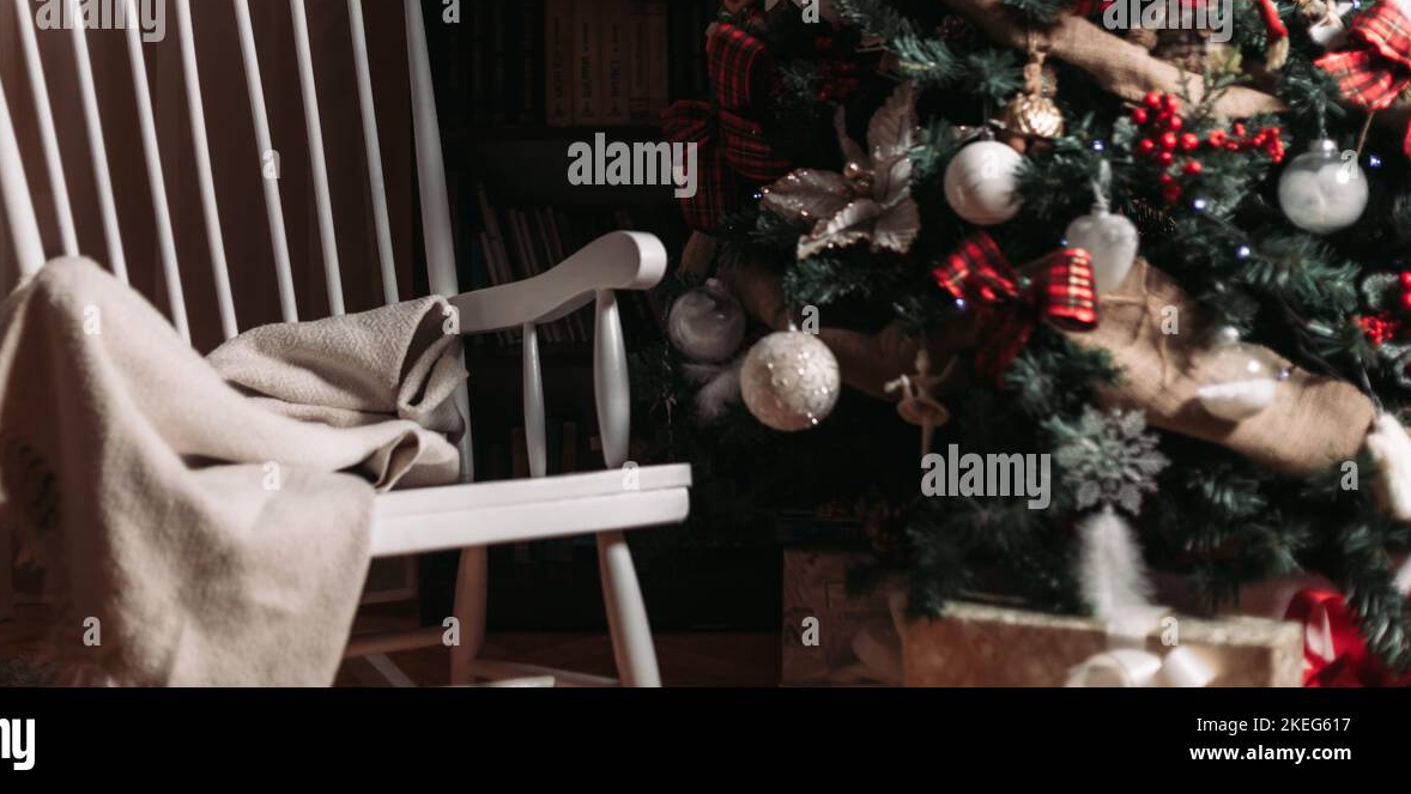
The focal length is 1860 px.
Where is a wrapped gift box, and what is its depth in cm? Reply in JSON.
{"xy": [1077, 643], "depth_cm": 178.0}
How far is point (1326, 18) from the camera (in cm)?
188.2
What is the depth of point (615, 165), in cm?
256.1
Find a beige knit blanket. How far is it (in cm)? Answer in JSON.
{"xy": [205, 473], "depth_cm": 162.6}
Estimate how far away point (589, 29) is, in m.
2.552
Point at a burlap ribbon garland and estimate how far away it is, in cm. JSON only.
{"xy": [1142, 362], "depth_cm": 179.9}
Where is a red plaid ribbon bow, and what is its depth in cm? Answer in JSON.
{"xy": [725, 127], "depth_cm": 208.7}
